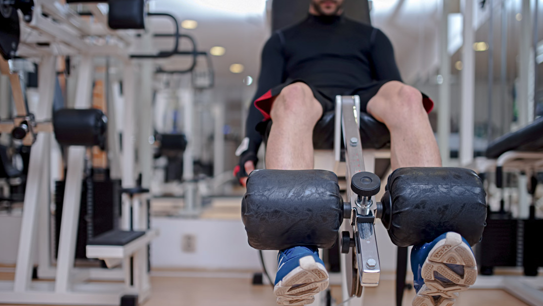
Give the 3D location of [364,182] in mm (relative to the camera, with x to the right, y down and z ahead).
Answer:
(151, 48, 667)

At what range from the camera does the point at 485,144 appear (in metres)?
3.77

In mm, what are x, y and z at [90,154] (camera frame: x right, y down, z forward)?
(-997, 6, 2263)

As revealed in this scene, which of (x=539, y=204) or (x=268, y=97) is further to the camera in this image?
(x=539, y=204)

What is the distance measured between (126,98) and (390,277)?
148cm

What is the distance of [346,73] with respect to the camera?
4.31 ft

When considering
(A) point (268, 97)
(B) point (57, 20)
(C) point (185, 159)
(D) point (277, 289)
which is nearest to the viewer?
(D) point (277, 289)

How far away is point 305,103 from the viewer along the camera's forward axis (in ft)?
3.18

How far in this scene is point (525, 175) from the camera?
6.97ft

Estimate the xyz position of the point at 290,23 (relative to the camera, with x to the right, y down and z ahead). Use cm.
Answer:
(8, -56, 178)

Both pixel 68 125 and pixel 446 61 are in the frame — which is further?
pixel 446 61

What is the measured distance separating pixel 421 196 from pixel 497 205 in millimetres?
3379

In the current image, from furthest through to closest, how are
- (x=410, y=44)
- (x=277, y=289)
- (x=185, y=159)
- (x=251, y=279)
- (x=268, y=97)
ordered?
(x=410, y=44)
(x=185, y=159)
(x=251, y=279)
(x=268, y=97)
(x=277, y=289)

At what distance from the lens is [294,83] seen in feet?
3.34

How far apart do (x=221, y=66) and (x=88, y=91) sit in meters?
3.05

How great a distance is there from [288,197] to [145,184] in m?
1.60

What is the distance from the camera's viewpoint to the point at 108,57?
205cm

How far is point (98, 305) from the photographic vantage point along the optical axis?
1.52m

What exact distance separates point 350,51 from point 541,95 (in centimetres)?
208

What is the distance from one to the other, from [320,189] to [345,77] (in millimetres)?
696

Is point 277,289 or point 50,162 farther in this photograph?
point 50,162

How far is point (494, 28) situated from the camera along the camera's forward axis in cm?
371

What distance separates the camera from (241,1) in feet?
11.6
